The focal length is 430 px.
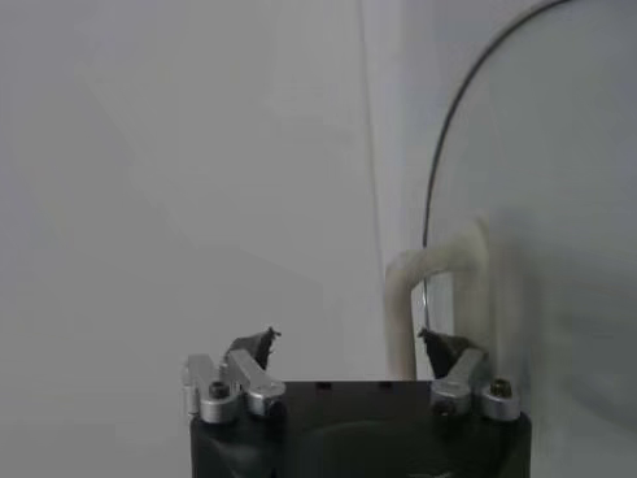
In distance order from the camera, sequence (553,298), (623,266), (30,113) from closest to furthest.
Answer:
(623,266) → (553,298) → (30,113)

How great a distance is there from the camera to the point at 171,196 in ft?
1.656

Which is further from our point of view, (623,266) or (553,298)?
(553,298)

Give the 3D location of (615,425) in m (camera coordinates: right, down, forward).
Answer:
(0.109, 0.068, 0.153)

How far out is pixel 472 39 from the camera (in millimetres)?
240

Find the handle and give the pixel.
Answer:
(400, 305)

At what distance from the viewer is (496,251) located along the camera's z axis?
23.1 centimetres

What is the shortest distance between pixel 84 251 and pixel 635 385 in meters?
0.514

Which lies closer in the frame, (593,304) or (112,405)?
(593,304)

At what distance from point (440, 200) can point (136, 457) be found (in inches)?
18.34

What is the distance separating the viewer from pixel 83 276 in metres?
0.491

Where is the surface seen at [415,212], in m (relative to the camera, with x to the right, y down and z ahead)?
(0.082, -0.022, 0.357)

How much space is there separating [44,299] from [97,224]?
0.103 m

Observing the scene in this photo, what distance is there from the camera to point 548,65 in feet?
0.587

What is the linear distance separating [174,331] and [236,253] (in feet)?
0.388

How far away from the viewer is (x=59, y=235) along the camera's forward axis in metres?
0.485

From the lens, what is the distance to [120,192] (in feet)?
1.622

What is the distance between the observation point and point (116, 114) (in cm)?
49.0
